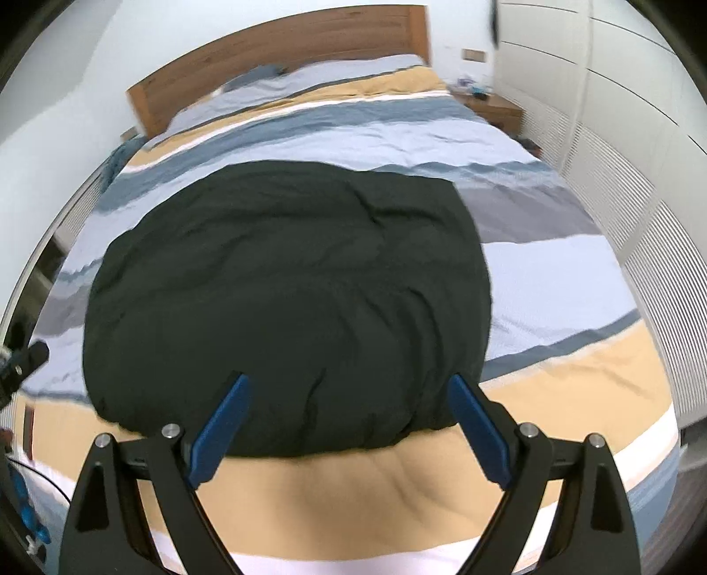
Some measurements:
Q1. What is the direct line distance between the surface at (x=459, y=392) and the surface at (x=549, y=224)?
A1. A string stretched from the surface at (x=459, y=392) to the surface at (x=549, y=224) would measure 46.7 cm.

Q2. How much distance separates the camera from the surface at (x=147, y=122)?
A2. As far as I can tell, the surface at (x=147, y=122) is 112.0 cm from the camera.

Q3. Depth reading at the surface at (x=331, y=415)?
A3. From the lens, the surface at (x=331, y=415) is about 19.8 cm away.

Q4. For the log: distance between the surface at (x=390, y=323) and the surface at (x=378, y=137)?
A4. Measured in 3D, the distance from the surface at (x=390, y=323) to the surface at (x=378, y=137) is 61.6 cm.

Q5. How far apart are the surface at (x=331, y=415) and the surface at (x=147, y=122) in real space, point to point?
A5. Taking depth into account, the surface at (x=331, y=415) and the surface at (x=147, y=122) are 201.5 cm apart.

